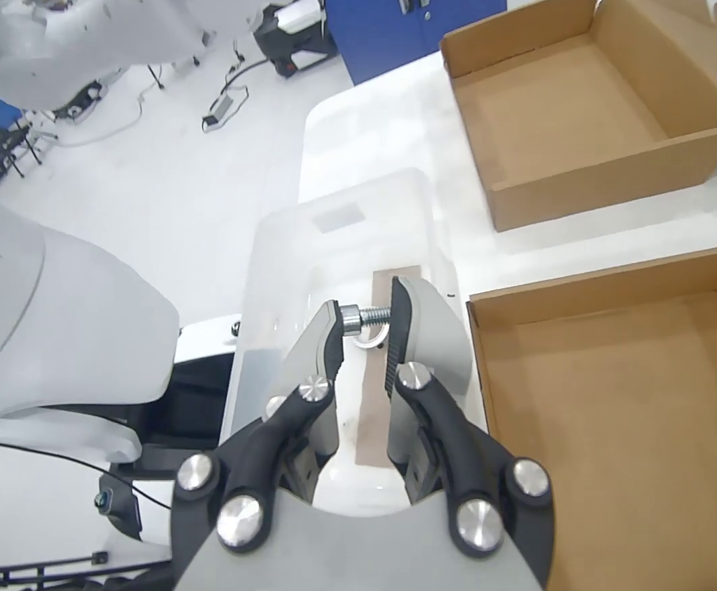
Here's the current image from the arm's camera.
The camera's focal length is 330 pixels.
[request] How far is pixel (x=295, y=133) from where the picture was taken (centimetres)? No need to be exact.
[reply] 194 cm
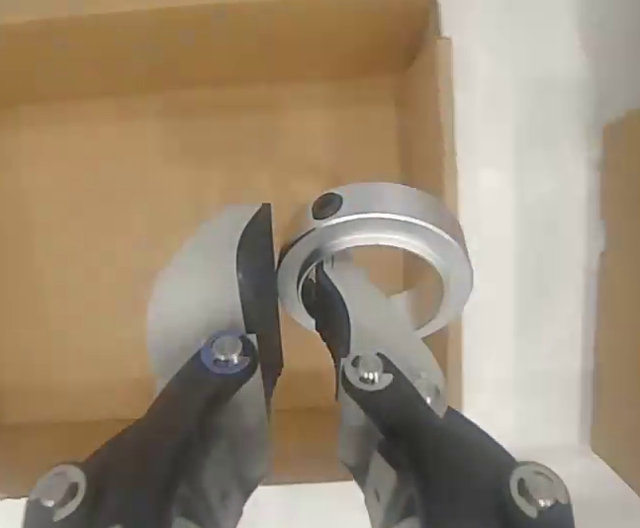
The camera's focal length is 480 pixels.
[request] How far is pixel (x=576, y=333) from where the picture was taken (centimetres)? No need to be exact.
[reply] 31 cm
